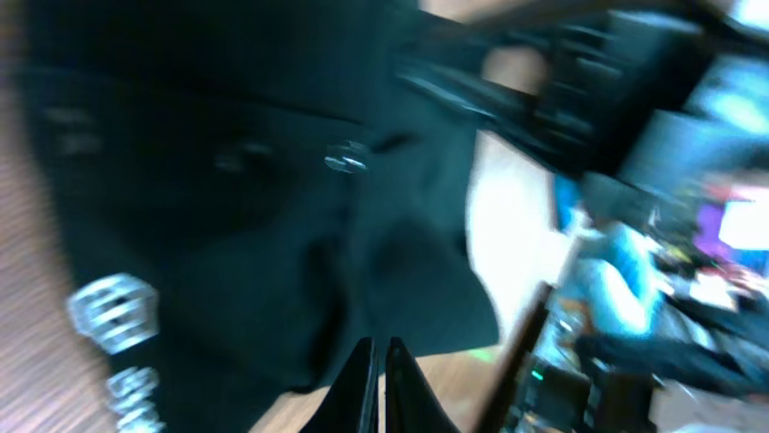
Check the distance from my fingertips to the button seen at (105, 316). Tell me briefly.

Right now, the button seen at (105, 316) is 10.5 centimeters from the gripper tips.

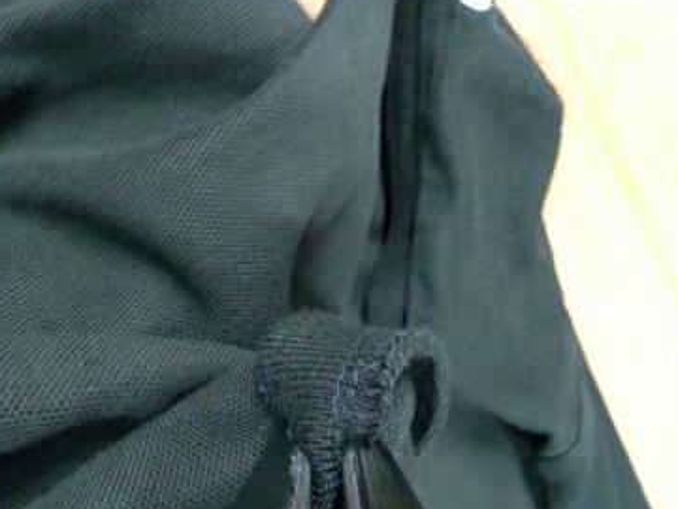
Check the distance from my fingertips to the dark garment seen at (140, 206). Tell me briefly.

Right now, the dark garment seen at (140, 206) is 5.0 centimeters from the gripper tips.

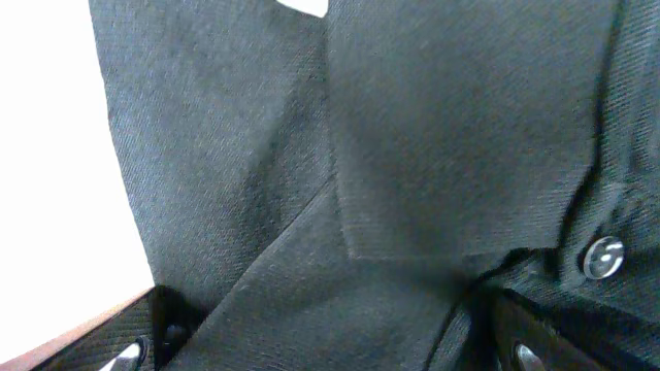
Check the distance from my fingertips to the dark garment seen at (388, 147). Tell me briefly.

Right now, the dark garment seen at (388, 147) is 4.8 centimeters from the gripper tips.

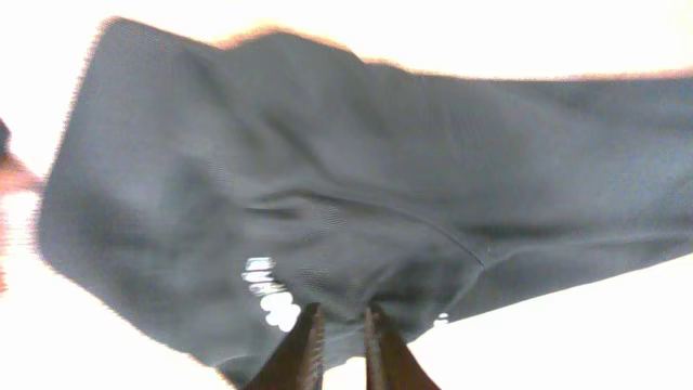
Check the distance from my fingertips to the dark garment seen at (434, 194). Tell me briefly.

Right now, the dark garment seen at (434, 194) is 14.7 centimeters from the gripper tips.

